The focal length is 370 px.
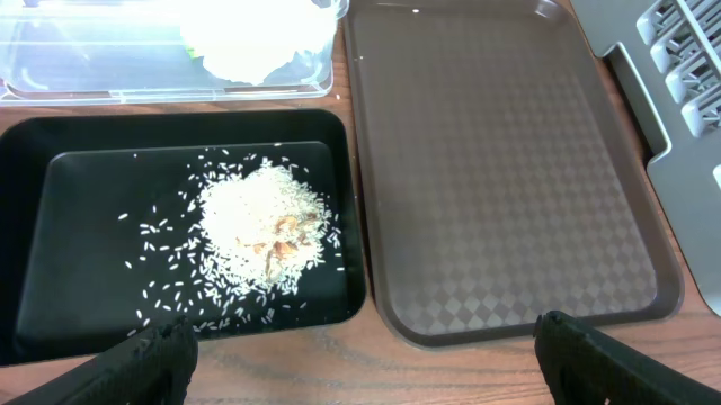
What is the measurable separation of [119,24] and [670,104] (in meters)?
0.578

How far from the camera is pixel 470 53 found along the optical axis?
43.3cm

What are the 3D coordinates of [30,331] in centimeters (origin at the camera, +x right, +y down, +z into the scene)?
(-24.6, 9.5, 26.8)

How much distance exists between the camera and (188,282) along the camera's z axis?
0.295 m

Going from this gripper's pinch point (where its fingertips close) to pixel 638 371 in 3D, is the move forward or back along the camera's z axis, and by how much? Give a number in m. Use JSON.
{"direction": "back", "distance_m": 0.031}

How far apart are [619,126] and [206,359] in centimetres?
48.1

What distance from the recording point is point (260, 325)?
0.957 feet

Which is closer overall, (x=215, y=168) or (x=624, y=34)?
(x=215, y=168)

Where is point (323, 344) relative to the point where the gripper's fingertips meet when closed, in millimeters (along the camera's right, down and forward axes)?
(-31, 81, 200)

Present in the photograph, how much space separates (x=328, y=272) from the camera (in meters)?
0.314

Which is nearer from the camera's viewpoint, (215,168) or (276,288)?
(276,288)

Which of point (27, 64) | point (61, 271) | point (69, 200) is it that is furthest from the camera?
point (27, 64)

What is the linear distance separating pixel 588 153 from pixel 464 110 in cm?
14.7

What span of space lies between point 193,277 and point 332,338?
12.4 centimetres

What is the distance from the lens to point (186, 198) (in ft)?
1.051

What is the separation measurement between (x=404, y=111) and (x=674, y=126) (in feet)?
0.919

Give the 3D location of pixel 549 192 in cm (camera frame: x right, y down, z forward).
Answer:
(19.2, -1.1, 37.6)

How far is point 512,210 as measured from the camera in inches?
14.26

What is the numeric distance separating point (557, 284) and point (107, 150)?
0.430 meters

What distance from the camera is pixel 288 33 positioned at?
0.318 meters

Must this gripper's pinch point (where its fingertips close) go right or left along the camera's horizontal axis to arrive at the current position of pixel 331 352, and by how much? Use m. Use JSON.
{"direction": "left", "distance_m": 0.024}

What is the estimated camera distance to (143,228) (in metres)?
0.306

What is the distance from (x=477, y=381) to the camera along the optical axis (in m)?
0.300

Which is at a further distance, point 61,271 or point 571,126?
point 571,126

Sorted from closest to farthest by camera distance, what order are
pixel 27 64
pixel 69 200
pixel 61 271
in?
pixel 61 271
pixel 69 200
pixel 27 64

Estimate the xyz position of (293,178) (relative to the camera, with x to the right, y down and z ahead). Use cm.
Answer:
(-6.5, -2.3, 34.2)

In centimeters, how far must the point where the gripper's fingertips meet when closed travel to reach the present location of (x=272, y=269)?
22.6
